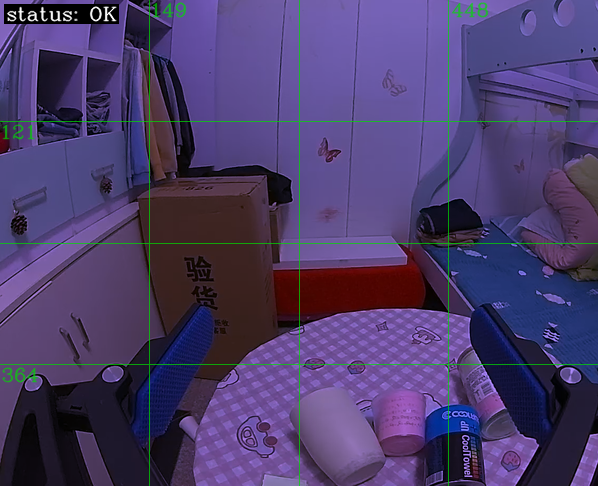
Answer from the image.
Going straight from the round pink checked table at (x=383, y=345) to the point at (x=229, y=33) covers one hundred sixty-five centimetres.
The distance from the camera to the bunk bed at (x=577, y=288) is one hundred two centimetres.
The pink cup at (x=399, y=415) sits thirty-two centimetres from the camera.
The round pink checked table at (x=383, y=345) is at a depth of fifty-two centimetres.
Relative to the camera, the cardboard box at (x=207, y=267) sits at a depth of one hundred thirteen centimetres.
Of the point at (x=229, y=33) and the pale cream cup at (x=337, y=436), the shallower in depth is the pale cream cup at (x=337, y=436).
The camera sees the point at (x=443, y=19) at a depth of one hundred thirty-five centimetres.
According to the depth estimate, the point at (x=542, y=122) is one hundred fifty-two centimetres from the camera.
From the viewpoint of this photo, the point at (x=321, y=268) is one hundred fifty-seven centimetres away.
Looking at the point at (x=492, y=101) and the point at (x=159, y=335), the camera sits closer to the point at (x=159, y=335).
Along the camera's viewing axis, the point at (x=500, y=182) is one hundred sixty-nine centimetres out.
